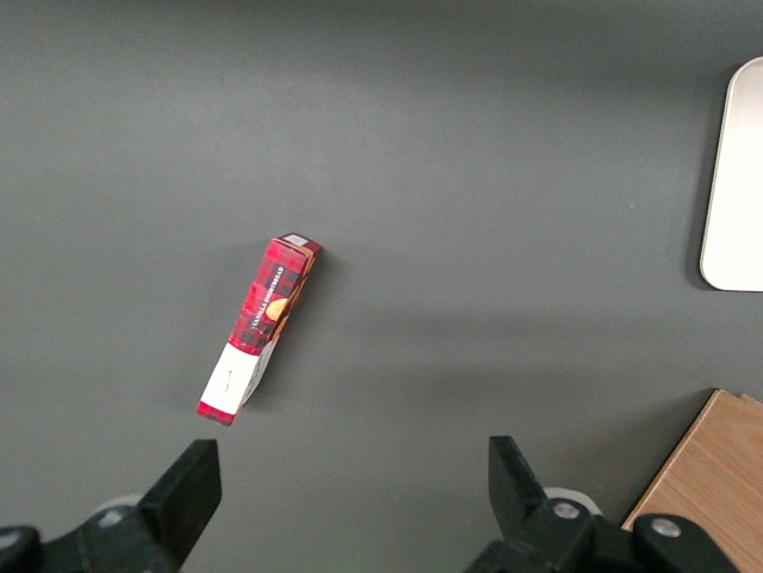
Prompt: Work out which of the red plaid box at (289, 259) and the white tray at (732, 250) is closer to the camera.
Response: The red plaid box is closer to the camera.

